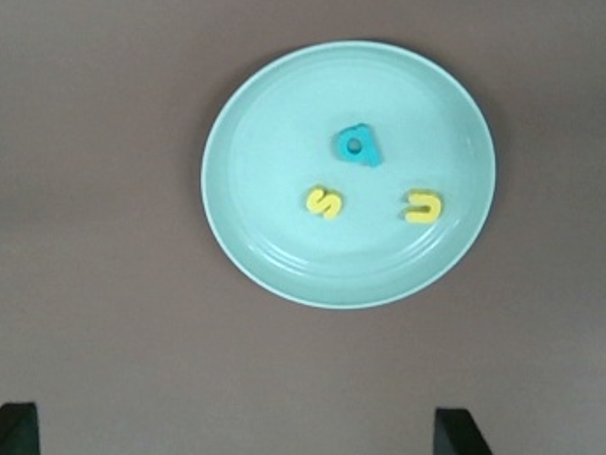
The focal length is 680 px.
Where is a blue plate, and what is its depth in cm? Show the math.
Location: (286, 138)
Opposite edges: (203, 174), (494, 174)
Span in pixels = 494 − 203 = 291 px
Real span ≈ 19.5 cm
Depth = focal length × real span / span in pixels = 680 × 19.5 / 291 = 45.6 cm
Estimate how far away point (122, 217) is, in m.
0.499
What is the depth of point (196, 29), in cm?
44.1
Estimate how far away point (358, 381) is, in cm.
56.2
